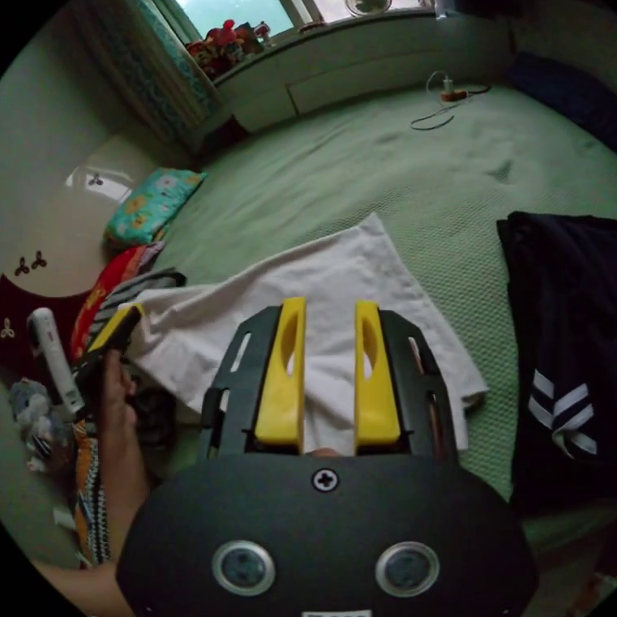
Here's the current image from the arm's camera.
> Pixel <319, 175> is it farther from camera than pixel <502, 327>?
Yes.
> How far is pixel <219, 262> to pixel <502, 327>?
About 65.1 cm.
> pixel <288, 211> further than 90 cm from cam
No.
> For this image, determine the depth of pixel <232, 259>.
About 58.3 cm.
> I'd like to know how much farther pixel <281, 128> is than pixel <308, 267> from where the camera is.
About 71.1 cm.
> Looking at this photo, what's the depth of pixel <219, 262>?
About 60.9 cm.
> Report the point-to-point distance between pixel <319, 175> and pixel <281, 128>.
About 90.4 cm.
